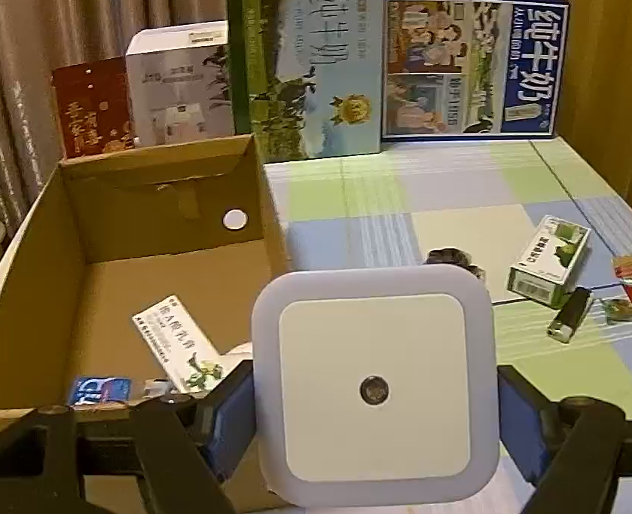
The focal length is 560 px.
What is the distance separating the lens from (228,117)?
73.3cm

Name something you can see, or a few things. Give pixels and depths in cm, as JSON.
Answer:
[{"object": "cardboard box", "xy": [16, 317], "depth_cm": 37.9}, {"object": "white square night light", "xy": [377, 385], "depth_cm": 12.9}]

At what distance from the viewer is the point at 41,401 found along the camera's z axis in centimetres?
39.2

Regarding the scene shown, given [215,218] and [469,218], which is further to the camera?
[469,218]

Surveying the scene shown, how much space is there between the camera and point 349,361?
5.09 inches

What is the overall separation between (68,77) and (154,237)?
10.71 inches

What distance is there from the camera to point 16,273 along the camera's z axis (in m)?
0.393

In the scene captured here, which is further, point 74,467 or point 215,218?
point 215,218

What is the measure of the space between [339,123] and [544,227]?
0.322m

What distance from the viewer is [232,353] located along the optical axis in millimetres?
427

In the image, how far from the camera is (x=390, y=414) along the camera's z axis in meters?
0.127

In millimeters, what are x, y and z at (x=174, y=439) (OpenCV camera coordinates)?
(-24, 30, 89)

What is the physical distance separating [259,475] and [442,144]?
24.16 inches

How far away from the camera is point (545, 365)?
1.501 ft

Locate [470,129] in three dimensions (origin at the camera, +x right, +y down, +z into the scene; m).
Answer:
(0.231, -0.193, 0.813)

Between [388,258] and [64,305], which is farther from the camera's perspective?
[388,258]

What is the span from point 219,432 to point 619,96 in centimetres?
104.0

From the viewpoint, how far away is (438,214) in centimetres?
66.2
